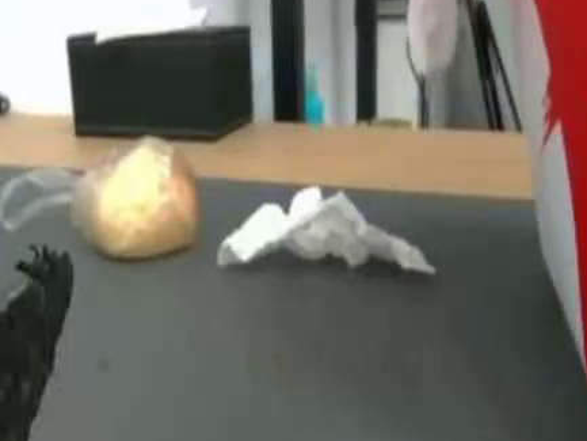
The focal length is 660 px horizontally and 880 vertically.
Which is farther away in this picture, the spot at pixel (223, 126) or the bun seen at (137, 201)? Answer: Measured from the camera, the farther of the spot at pixel (223, 126) and the bun seen at (137, 201) is the spot at pixel (223, 126).
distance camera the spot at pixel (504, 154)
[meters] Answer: Looking through the camera, the spot at pixel (504, 154) is about 0.685 meters away.
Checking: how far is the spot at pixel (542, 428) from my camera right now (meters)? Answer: The spot at pixel (542, 428) sits 0.287 meters from the camera.
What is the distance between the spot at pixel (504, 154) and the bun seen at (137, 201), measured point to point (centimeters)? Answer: distance from the spot at pixel (504, 154) to the bun seen at (137, 201) is roughly 39.7 centimeters
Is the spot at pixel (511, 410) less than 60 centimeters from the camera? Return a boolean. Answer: True
